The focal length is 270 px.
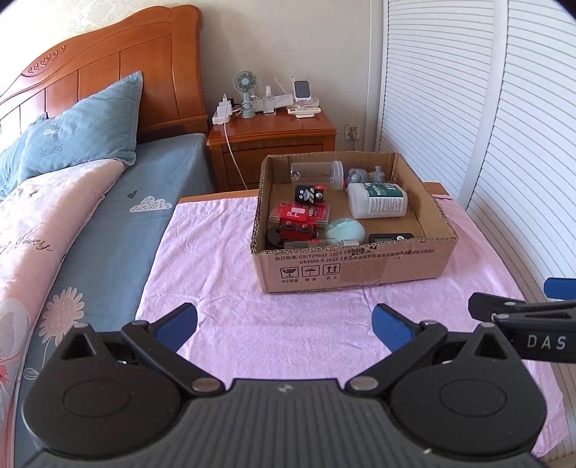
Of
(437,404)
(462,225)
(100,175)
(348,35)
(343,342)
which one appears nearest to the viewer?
(437,404)

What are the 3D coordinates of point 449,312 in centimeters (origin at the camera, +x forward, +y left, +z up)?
(29.2, -21.2, -9.1)

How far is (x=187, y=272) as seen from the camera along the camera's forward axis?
0.374m

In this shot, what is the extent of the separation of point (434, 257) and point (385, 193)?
12.5 cm

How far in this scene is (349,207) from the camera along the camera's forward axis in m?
0.428

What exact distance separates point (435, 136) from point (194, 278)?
89.4cm

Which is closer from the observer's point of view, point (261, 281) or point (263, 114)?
point (261, 281)

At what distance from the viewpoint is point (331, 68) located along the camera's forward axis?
1085mm

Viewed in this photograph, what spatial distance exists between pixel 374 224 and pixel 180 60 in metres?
1.010

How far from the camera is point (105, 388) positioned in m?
0.048

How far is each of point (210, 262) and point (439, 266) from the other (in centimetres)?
32.0

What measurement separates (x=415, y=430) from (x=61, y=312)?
62.8cm

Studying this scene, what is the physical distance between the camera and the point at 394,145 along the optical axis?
3.709ft

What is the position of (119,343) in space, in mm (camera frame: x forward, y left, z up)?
(77, 59, -36)

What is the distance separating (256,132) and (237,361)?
83.2cm

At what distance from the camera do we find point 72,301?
16.81 inches

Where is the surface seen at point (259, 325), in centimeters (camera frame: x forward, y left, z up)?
(30.2, 3.0, -9.8)

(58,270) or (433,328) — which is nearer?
(433,328)

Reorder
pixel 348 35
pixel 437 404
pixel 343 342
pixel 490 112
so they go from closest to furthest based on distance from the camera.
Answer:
pixel 437 404 → pixel 343 342 → pixel 490 112 → pixel 348 35

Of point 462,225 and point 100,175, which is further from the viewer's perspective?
point 100,175

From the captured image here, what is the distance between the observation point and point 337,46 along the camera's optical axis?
3.310 feet

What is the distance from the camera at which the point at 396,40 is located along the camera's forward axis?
847 millimetres

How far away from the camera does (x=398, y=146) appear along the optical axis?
1096 mm
